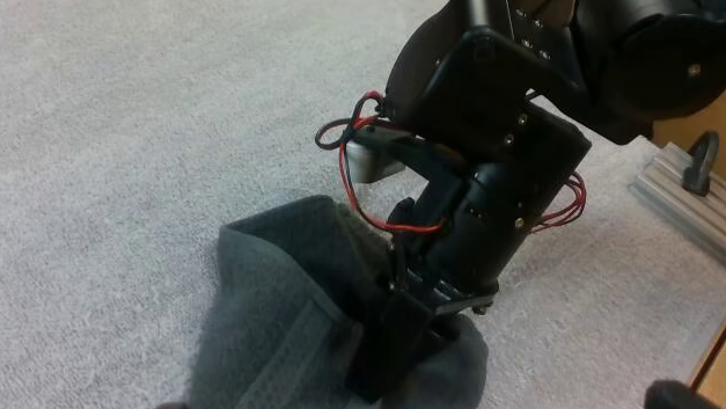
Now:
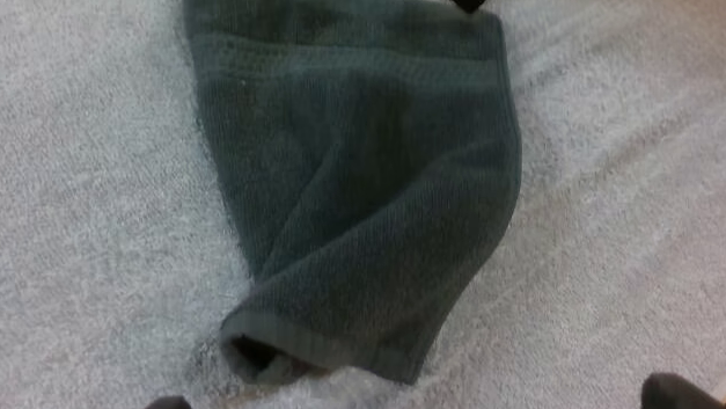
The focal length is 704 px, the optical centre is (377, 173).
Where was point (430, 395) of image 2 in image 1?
out of view
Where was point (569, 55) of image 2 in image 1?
hidden
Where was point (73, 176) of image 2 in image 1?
out of view
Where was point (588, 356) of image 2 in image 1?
out of view
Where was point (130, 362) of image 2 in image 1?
out of view
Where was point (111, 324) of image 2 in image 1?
out of view
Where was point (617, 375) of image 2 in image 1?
out of view
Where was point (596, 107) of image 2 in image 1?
hidden
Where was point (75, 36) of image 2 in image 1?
out of view
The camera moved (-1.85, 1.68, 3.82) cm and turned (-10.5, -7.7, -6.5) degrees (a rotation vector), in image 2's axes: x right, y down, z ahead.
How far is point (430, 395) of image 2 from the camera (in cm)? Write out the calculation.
Same point in image 1: out of view, so can't triangulate
Depth ~ 33.3 cm
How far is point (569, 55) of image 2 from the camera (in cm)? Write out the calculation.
Same point in image 1: hidden, so can't triangulate
Depth ~ 44.6 cm
